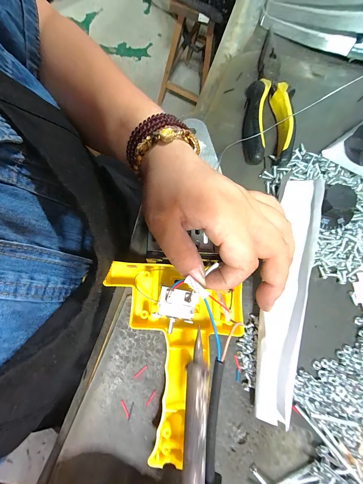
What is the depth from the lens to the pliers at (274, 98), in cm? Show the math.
Opposite edges: (269, 29), (260, 164)
Physical span parallel to the image plane: about 15.2 cm
Apparent span = sqrt((269 - 260)^2 + (164 - 29)^2) = 135 px
Focal length: about 210 px
Distance = focal length * physical span / apparent span = 210 * 15.2 / 135 = 23.6 cm
